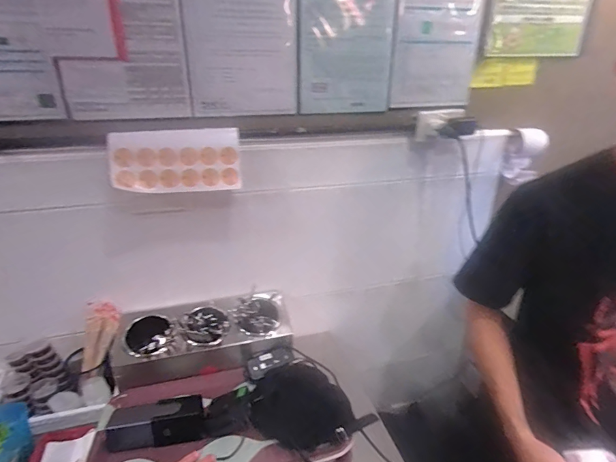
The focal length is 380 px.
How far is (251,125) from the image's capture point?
0.801 meters

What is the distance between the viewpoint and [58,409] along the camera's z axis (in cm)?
80.2

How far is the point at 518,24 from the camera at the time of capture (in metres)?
0.936

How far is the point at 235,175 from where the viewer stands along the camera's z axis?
794 millimetres

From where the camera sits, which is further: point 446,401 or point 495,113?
point 446,401

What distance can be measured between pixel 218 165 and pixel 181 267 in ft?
0.948

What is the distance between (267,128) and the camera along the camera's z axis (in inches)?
32.11

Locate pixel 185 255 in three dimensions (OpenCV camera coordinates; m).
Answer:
(-0.290, 0.059, 0.908)

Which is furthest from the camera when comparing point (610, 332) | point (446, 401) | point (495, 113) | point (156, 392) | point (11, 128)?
point (446, 401)

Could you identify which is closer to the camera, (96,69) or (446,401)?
(96,69)

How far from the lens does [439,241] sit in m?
1.093

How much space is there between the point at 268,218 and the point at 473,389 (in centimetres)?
96.8

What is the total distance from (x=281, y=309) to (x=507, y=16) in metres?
0.892

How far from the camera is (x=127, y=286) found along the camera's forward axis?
35.56 inches

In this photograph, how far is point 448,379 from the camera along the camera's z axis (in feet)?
4.366

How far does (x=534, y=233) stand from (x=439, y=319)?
0.557 meters

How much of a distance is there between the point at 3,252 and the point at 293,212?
0.612m

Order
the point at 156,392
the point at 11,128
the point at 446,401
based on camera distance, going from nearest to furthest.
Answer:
1. the point at 11,128
2. the point at 156,392
3. the point at 446,401

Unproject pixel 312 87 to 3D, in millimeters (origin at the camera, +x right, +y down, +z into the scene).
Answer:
(10, -317, 848)

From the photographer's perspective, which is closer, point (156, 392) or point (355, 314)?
point (156, 392)

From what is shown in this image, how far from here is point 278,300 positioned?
94.2 centimetres

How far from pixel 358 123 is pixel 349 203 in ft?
0.664

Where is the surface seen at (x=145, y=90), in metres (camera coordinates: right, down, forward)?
(-0.308, -0.266, 0.726)
